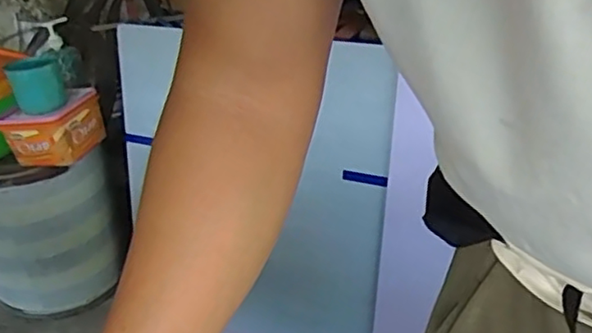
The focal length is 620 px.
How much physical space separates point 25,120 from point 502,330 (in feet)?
3.922

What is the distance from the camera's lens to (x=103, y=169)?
1612mm

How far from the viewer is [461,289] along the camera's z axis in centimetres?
50.6

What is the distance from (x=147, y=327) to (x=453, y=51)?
0.722ft

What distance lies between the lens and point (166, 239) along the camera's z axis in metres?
0.361

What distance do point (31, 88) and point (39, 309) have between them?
0.626 meters

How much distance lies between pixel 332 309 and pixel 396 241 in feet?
0.857

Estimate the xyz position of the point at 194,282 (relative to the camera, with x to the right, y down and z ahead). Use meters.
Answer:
(-0.059, 0.068, 0.356)

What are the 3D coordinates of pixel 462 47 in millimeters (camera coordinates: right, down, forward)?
(75, -53, 279)

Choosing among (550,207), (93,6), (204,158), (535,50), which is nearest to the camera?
(535,50)

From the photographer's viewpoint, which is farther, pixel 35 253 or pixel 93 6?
pixel 93 6

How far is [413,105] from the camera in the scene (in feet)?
3.928

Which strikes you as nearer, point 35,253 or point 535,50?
point 535,50

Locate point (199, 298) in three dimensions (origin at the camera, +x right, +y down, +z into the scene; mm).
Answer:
(-57, 77, 358)

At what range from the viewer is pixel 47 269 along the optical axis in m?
1.565

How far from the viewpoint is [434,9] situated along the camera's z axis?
273 mm

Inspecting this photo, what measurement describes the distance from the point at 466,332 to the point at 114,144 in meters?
1.306

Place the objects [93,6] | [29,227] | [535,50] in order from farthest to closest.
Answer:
1. [93,6]
2. [29,227]
3. [535,50]

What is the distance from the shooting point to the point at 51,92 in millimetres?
1387

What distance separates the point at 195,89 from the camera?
362mm

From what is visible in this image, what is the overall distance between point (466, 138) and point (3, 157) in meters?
1.456

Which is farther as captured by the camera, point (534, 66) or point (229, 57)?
point (229, 57)

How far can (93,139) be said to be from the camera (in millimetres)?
1495
